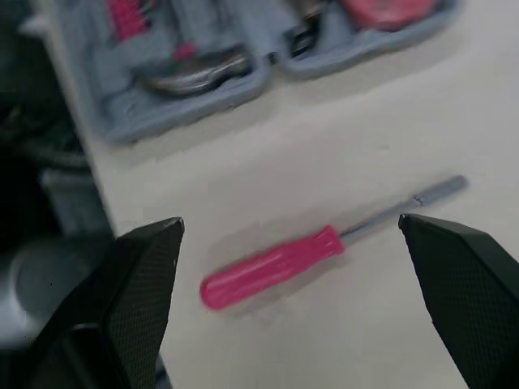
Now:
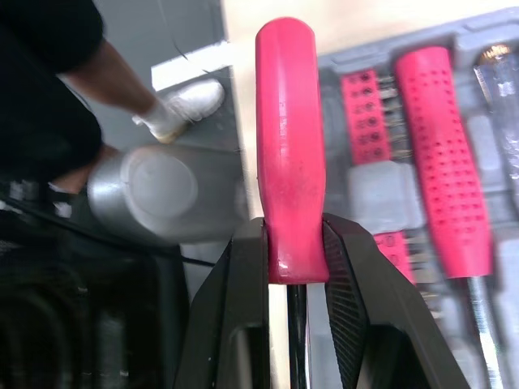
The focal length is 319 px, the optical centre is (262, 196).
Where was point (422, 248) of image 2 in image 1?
[126, 13]
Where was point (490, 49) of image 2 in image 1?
out of view
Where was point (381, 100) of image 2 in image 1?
out of view
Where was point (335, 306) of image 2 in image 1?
on the gripper
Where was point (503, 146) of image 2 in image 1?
out of view
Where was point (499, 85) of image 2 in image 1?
out of view
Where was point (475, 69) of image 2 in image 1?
out of view
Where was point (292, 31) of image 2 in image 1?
out of view
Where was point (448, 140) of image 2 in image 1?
out of view
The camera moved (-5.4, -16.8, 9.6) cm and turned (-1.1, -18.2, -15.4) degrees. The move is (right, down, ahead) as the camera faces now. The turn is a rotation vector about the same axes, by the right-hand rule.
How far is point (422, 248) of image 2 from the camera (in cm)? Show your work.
Match in image 1: (126, 13)
Lens distortion: small
With the camera's turn undone = (126, 13) rotated by (1.1, 18.2, 15.4) degrees = (283, 0)
Disparity in y = 0 − 248 = -248 px
Pixels from centre = 0 − 196 = -196 px
Depth = (focal length × move down − pixels from centre × move ahead) / disparity = (319 × (-16.8) − (-196) × 9.6) / (-248) = (-5359.2 − (-1881.6)) / (-248) = -3477.6 / (-248) = 14.0 cm
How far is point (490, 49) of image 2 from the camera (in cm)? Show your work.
Match in image 1: out of view, so can't triangulate
Depth by eye ≈ 14.4 cm
